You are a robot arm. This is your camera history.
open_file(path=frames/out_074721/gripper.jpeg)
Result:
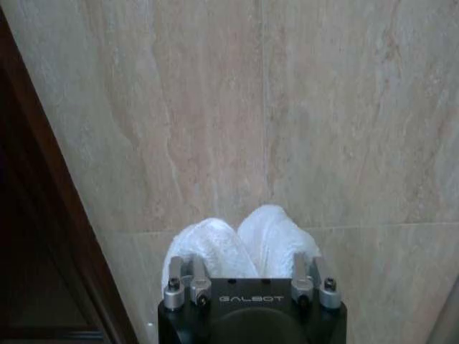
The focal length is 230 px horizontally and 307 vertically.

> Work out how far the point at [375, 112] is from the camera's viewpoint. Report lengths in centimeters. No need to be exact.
25
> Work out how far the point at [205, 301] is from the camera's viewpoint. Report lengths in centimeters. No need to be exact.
13
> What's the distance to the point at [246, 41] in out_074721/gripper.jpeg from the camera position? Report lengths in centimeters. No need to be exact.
23
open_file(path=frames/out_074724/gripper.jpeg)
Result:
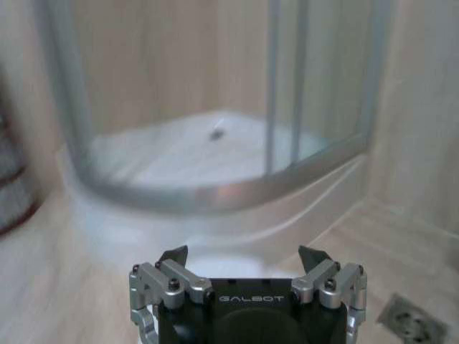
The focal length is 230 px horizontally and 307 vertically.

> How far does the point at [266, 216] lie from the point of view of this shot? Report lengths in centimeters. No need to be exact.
50
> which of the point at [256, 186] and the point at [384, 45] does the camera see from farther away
point at [384, 45]
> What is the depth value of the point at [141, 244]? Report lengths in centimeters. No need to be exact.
51
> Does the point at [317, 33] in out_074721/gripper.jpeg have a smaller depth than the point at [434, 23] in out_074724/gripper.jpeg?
yes
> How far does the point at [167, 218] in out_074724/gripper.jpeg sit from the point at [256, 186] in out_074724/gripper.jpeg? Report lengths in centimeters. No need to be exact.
19
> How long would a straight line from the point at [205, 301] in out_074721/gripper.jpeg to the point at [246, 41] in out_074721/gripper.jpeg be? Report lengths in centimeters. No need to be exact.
19
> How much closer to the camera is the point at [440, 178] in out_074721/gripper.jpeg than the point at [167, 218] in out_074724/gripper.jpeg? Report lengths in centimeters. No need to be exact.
22
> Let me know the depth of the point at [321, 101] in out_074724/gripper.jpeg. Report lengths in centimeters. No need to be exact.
62
